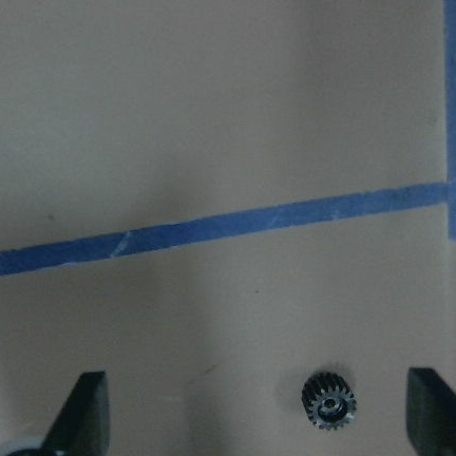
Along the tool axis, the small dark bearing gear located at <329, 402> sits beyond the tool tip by 5.3 cm.
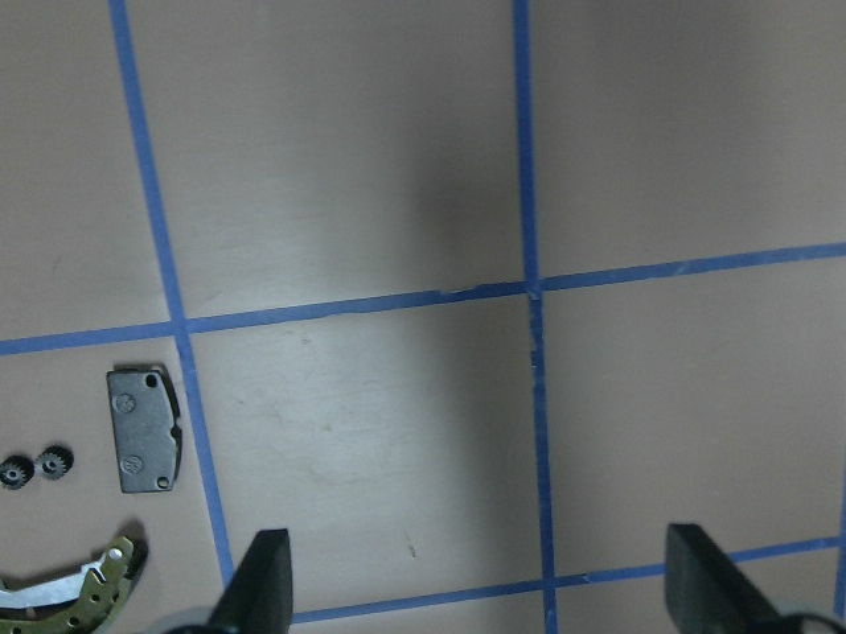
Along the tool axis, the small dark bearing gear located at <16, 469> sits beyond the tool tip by 25.1 cm.
